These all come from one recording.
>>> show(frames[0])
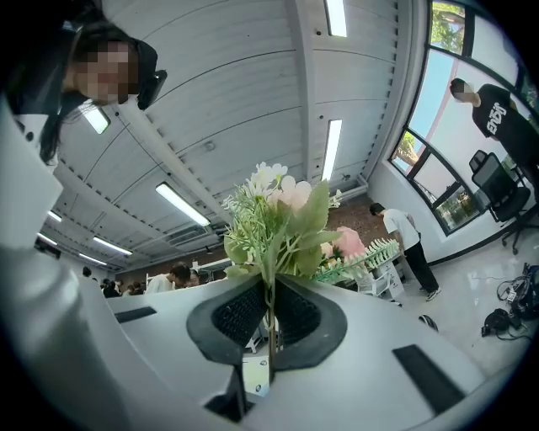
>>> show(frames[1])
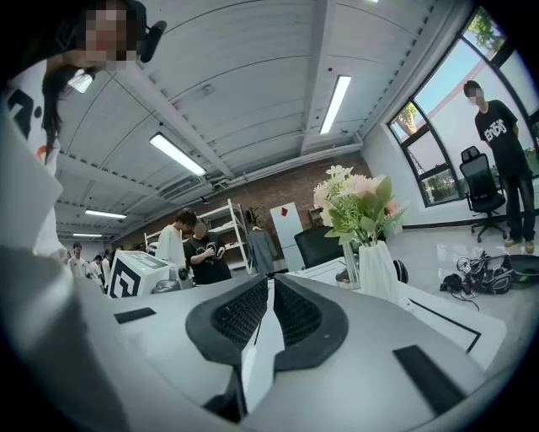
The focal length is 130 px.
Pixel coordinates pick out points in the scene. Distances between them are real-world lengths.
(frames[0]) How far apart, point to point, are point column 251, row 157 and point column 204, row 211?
154 cm
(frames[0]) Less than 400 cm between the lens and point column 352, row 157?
yes
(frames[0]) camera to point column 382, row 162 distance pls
229 cm
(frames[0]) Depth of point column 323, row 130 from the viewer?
178 cm
